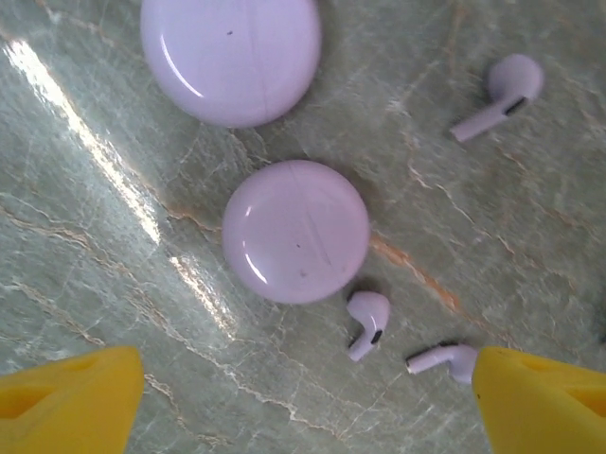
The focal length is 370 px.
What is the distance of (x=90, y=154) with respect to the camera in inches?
4.77

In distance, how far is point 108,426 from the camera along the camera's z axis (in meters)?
0.079

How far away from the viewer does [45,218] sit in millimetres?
126

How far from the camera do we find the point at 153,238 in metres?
0.132

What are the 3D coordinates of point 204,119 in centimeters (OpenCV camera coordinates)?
(-3.0, -3.1, 10.9)

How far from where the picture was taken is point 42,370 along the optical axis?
0.250ft

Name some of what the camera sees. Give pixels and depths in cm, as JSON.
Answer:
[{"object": "grey marbled desk", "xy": [530, 237], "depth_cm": 14.9}]

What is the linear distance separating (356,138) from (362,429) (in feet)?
0.439

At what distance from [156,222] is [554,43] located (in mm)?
151

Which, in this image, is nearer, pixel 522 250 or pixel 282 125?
pixel 282 125

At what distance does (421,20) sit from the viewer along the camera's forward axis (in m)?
0.119

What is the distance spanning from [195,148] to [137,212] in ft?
0.101

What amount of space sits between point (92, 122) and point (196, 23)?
0.163 feet

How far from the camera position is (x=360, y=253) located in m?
0.123

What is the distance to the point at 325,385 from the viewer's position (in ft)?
0.530

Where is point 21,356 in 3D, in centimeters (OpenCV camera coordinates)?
(-11.0, 5.1, 14.2)

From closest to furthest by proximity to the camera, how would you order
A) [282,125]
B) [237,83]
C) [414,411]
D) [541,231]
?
[237,83]
[282,125]
[541,231]
[414,411]
